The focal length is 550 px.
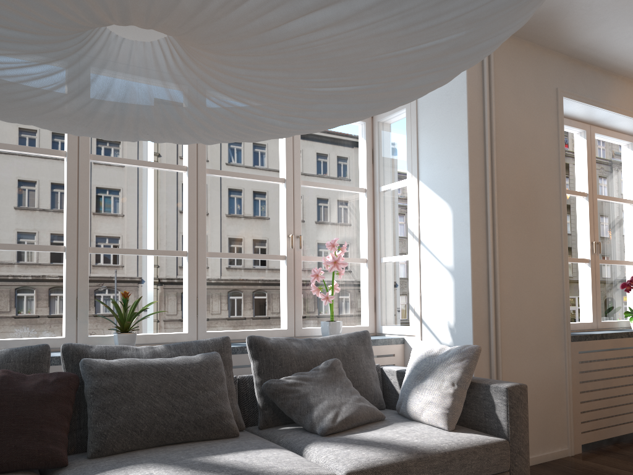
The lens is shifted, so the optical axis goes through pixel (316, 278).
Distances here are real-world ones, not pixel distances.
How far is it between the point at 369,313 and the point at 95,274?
177 feet

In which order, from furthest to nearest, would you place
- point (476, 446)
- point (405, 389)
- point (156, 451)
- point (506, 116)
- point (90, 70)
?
1. point (506, 116)
2. point (405, 389)
3. point (476, 446)
4. point (156, 451)
5. point (90, 70)

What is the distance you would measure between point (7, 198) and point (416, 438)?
58194 millimetres

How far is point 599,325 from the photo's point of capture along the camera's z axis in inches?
172

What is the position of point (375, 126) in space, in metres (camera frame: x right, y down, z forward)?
(0.45, -1.15, 4.14)

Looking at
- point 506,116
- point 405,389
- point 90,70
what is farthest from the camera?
point 506,116

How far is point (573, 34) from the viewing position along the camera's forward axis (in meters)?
3.58

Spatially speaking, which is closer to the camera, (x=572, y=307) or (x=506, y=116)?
(x=506, y=116)

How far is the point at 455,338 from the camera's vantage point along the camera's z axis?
3417mm

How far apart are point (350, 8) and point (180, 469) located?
1772 millimetres

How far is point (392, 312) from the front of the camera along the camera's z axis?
3086cm

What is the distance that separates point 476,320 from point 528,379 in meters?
0.61

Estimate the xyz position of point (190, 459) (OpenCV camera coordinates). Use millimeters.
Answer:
(-496, 713, 2153)

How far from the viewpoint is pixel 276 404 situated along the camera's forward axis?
273cm

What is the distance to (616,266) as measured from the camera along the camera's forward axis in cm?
4708

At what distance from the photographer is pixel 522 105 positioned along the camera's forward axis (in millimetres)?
3628

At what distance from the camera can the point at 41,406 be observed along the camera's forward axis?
2180mm

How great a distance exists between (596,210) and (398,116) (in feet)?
90.1

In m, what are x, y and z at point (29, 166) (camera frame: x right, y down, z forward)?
(-27.42, -10.71, 52.32)

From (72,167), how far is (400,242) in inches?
2153

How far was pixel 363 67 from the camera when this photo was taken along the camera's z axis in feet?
3.07

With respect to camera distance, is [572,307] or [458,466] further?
[572,307]
